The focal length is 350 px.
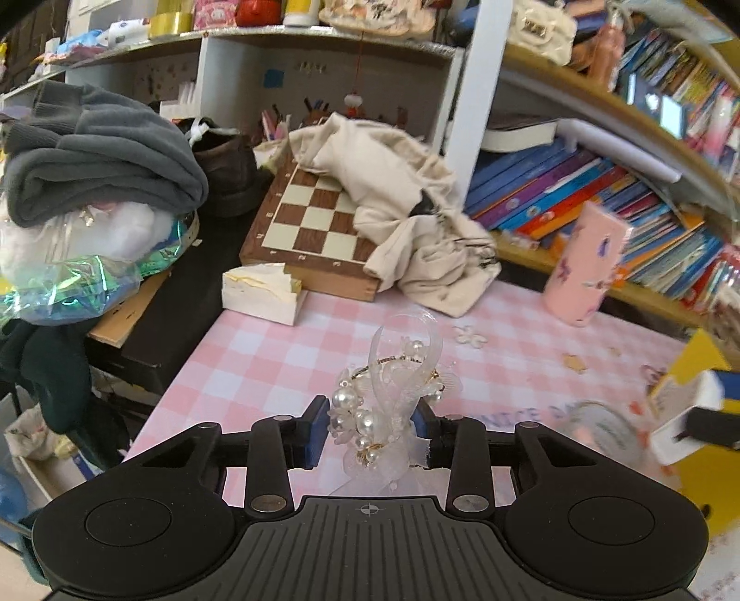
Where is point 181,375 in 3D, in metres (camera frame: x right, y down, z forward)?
(-0.157, 0.046, 0.252)

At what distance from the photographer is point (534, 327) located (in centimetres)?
41.1

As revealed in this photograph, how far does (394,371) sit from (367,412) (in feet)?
0.085

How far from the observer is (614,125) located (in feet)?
1.383

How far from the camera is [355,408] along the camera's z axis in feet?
0.469

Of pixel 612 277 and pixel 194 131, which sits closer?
pixel 194 131

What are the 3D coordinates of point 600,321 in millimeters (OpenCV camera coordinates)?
(366, 3, 467)

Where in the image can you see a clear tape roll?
[601,430]

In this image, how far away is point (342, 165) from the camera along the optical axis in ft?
1.026

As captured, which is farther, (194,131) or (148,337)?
(194,131)

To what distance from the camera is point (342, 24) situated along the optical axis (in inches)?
12.60

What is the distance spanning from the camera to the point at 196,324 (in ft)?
0.937

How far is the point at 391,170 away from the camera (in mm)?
330

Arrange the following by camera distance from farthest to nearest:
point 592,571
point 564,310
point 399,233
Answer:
point 564,310
point 399,233
point 592,571

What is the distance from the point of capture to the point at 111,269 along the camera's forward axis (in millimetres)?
194

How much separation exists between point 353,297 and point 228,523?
33.0 cm

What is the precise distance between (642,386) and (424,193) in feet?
1.255

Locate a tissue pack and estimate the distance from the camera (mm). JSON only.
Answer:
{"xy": [262, 291], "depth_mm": 312}

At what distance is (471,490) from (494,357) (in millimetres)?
302

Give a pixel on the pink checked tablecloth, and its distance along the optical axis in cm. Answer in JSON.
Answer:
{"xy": [278, 361], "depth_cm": 28.8}
